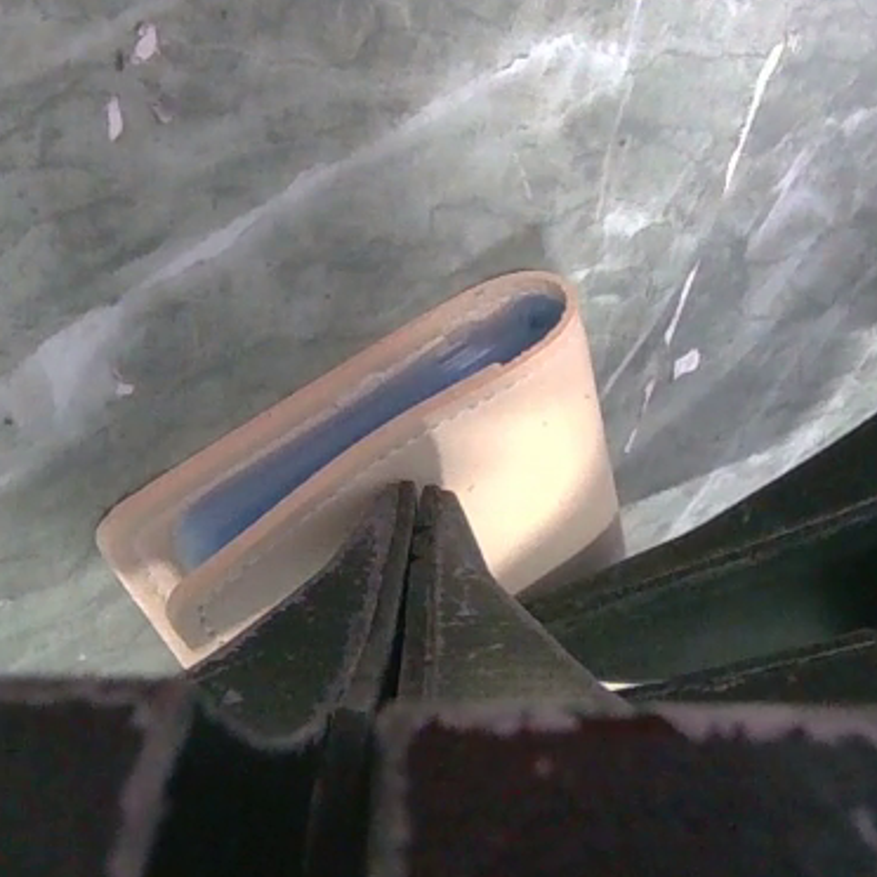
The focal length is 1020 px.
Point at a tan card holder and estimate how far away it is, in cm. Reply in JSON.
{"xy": [460, 409], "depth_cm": 14.7}
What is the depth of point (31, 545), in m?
0.136
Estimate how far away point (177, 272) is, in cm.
12.8
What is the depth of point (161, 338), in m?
0.132
